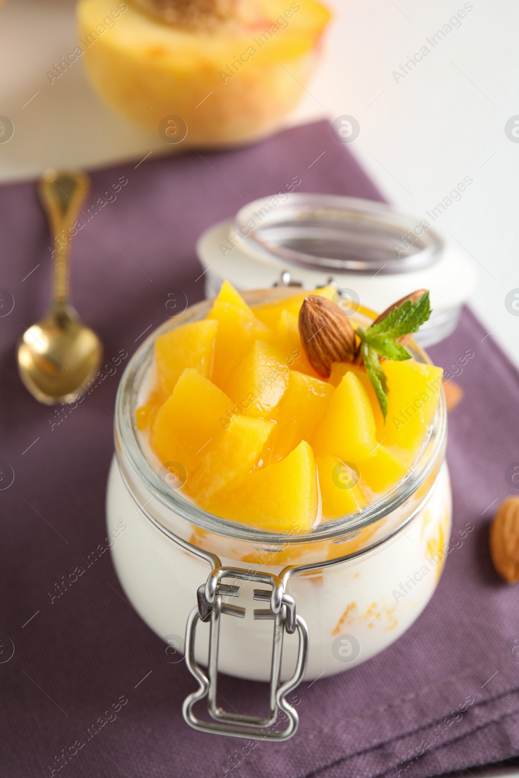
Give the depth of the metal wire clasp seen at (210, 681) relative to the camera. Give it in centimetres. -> 27 cm
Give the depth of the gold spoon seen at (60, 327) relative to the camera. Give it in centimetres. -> 37 cm
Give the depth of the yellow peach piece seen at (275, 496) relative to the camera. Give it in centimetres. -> 25 cm
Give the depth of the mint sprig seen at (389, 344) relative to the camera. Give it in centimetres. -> 27 cm
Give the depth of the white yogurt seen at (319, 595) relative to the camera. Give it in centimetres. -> 27 cm
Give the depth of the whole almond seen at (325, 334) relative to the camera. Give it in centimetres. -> 27 cm
